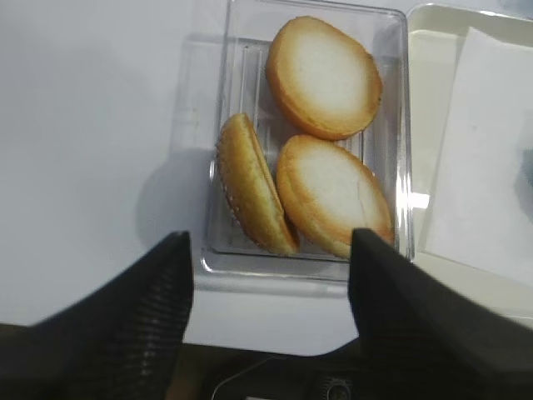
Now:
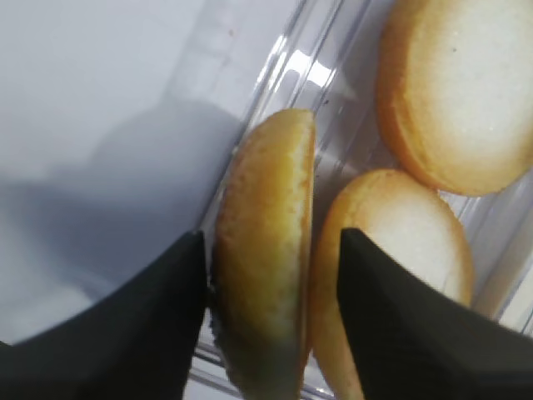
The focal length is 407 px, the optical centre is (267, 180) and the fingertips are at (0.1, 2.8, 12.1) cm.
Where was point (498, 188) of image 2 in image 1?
[362, 127]
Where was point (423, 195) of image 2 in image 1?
[324, 143]
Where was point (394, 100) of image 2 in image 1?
[282, 98]
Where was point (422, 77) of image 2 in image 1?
[291, 84]
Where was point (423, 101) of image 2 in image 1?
[296, 94]
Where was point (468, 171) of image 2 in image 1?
[339, 121]
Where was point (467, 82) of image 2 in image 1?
[315, 81]
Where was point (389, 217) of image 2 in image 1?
[308, 154]
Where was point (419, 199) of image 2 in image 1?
[321, 144]
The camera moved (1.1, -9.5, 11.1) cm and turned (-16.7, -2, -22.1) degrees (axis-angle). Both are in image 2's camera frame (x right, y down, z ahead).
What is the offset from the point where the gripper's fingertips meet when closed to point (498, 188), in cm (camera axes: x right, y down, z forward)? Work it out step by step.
In image 1: (362, 127)
Lens distortion: small
With the camera's turn undone = (362, 127) rotated by (16.7, 2, 22.1) degrees = (422, 48)
Shift in y = 48 − 188 = -140 px
Pixels from centre = 48 − 180 = -132 px
Depth = (focal length × move down − pixels from centre × move ahead) / shift = (407 × (-9.5) − (-132) × 11.1) / (-140) = (-3866.5 − (-1465.2)) / (-140) = -2401.3 / (-140) = 17.2 cm
Right of the camera = (x − centre x) × depth / focal length = (498 − 267) × 17.2 / 407 = 9.8 cm
Down from the camera = (y − centre y) × depth / focal length = (188 − 180) × 17.2 / 407 = 0.3 cm
From the fingertips = (right, down, depth) − fingertips = (9.8, 0.3, 17.2) − (0.1, 2.8, 12.1) = (9.7, -2.5, 5.1) cm
Is that point where the fingertips would close? no
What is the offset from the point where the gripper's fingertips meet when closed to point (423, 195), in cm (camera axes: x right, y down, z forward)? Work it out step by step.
In image 1: (324, 143)
Lens distortion: small
With the camera's turn undone = (324, 143) rotated by (16.7, 2, 22.1) degrees = (377, 49)
Shift in y = 49 − 195 = -146 px
Pixels from centre = 49 − 180 = -131 px
Depth = (focal length × move down − pixels from centre × move ahead) / shift = (407 × (-9.5) − (-131) × 11.1) / (-146) = (-3866.5 − (-1454.1)) / (-146) = -2412.4 / (-146) = 16.5 cm
Right of the camera = (x − centre x) × depth / focal length = (423 − 267) × 16.5 / 407 = 6.3 cm
Down from the camera = (y − centre y) × depth / focal length = (195 − 180) × 16.5 / 407 = 0.6 cm
From the fingertips = (right, down, depth) − fingertips = (6.3, 0.6, 16.5) − (0.1, 2.8, 12.1) = (6.2, -2.2, 4.4) cm
Is that point where the fingertips would close? no
